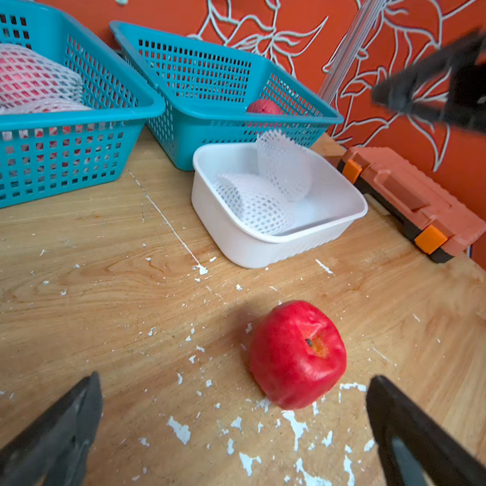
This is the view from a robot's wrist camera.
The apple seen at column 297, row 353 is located 4.4 inches from the end effector's fingertips.
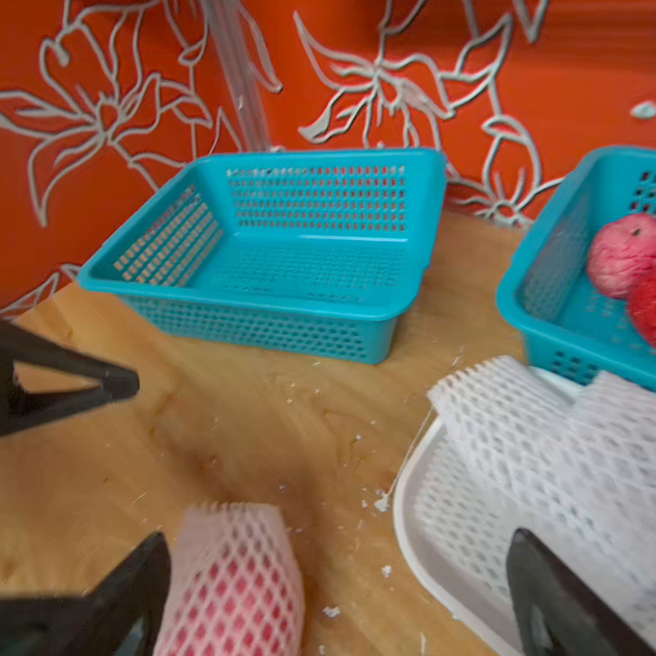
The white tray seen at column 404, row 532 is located 6.0 inches from the end effector's fingertips.
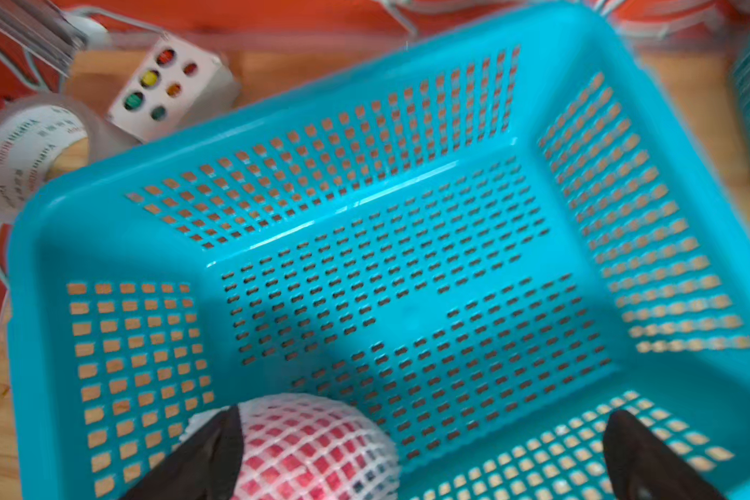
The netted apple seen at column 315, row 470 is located 4.9 inches from the end effector's fingertips.
